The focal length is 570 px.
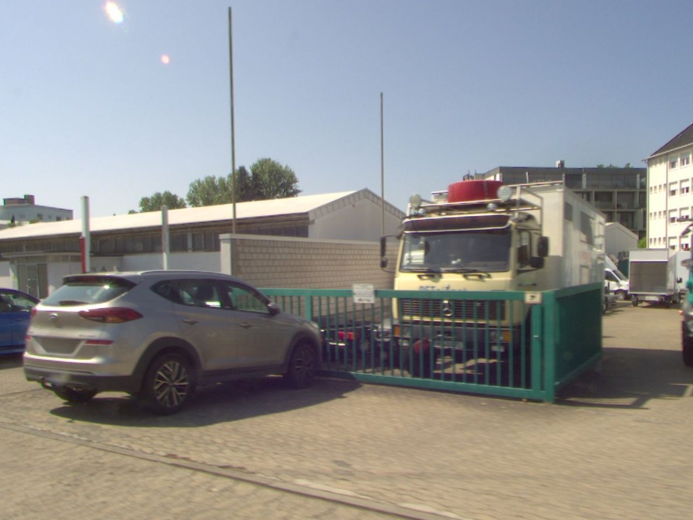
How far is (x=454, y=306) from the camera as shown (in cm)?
844

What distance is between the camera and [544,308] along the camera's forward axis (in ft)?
25.6

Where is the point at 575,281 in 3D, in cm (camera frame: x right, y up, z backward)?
(444, -41, -1100)

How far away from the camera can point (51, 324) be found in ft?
20.4

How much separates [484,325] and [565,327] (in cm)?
122

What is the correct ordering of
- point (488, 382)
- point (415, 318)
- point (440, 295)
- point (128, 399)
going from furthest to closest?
point (488, 382)
point (415, 318)
point (440, 295)
point (128, 399)

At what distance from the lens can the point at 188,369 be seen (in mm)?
6609

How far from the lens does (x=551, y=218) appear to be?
10349mm

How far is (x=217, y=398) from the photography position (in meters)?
7.78

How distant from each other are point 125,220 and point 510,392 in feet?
84.7

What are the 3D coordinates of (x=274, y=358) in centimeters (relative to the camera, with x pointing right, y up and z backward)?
(-103, -135, -805)

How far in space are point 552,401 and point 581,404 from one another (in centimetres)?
59

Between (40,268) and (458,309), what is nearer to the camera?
(458,309)

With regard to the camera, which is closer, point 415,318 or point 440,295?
point 440,295

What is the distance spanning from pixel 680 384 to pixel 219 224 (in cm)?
1854

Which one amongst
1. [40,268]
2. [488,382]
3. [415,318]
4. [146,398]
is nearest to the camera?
[146,398]

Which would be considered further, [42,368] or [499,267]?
[499,267]

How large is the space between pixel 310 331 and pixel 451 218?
9.71 feet

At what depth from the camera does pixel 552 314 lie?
7691 mm

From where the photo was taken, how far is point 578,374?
9200mm

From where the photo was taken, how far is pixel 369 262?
51.0ft

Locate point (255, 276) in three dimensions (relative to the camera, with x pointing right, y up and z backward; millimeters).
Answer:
(-1827, -322, -11432)

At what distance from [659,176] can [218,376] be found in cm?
7701
